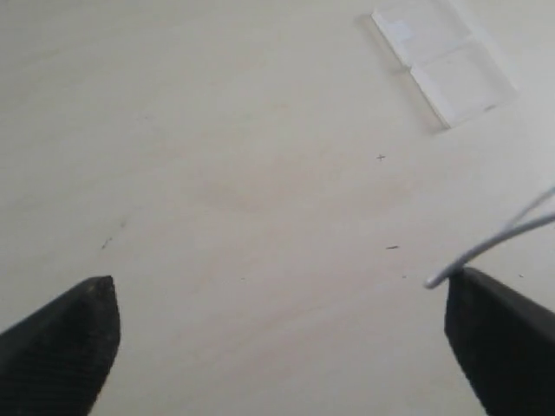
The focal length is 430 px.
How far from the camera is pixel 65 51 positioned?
53.8cm

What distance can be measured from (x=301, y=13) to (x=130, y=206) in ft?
1.086

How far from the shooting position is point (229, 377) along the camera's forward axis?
0.421 metres

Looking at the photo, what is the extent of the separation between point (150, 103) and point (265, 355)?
12.49 inches

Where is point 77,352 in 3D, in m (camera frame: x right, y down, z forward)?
(-0.045, 0.037, 0.098)

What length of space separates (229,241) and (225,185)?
0.065m

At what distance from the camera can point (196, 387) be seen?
417mm

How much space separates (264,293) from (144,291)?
0.124 m

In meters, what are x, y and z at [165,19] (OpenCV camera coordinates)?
(-0.144, -0.219, 0.558)

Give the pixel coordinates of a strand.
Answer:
[499,241]

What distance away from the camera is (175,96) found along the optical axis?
522mm

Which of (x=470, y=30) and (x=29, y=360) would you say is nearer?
(x=29, y=360)

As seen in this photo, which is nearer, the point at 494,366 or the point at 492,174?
the point at 494,366

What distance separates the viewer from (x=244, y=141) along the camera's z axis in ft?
1.653

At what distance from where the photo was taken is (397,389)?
42.1 cm

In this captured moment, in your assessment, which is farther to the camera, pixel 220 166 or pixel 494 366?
pixel 220 166

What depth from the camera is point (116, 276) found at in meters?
0.449

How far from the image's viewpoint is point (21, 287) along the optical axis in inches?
17.48
